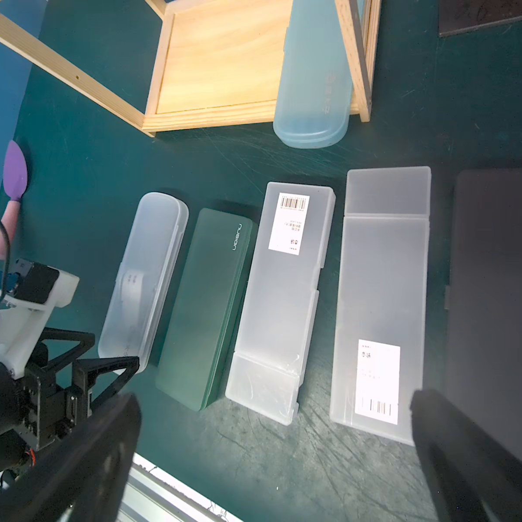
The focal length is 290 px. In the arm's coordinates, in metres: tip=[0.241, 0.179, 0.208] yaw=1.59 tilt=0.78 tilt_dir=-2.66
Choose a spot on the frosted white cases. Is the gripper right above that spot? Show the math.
Frosted white cases: pixel (279, 306)
Going straight down, the gripper lands at: (352, 356)
Offset right in the picture: about -0.067 m
Offset up in the picture: about 0.040 m
Picture right, in the arm's axes = (cos(yaw), sin(yaw)) = (cos(1.59), sin(1.59)) = (-0.019, 1.000)
Picture up, in the arm's axes = (-sin(yaw), cos(yaw)) = (-1.000, -0.019)
Move = offset right * picture right + offset up * picture up = -0.067 * (-0.019, 1.000) + 0.040 * (-1.000, -0.019) = (-0.039, -0.068) m
New position = tip + move = (0.241, 0.179) + (-0.039, -0.068) = (0.202, 0.111) m
Length of the move = sqrt((-0.039)^2 + (-0.068)^2) = 0.078 m
Lined up (within 0.02 m)? 0.078 >= 0.02, so no
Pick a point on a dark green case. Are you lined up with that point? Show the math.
Dark green case: pixel (208, 306)
Going straight down, the gripper lands at: (352, 356)
Offset right in the picture: about -0.150 m
Offset up in the picture: about 0.042 m
Picture right, in the arm's axes = (cos(yaw), sin(yaw)) = (cos(1.59), sin(1.59)) = (-0.019, 1.000)
Picture up, in the arm's axes = (-sin(yaw), cos(yaw)) = (-1.000, -0.019)
Move = offset right * picture right + offset up * picture up = -0.150 * (-0.019, 1.000) + 0.042 * (-1.000, -0.019) = (-0.039, -0.151) m
New position = tip + move = (0.241, 0.179) + (-0.039, -0.151) = (0.202, 0.028) m
Length of the move = sqrt((-0.039)^2 + (-0.151)^2) = 0.156 m
Lined up (within 0.02 m)? 0.156 >= 0.02, so no
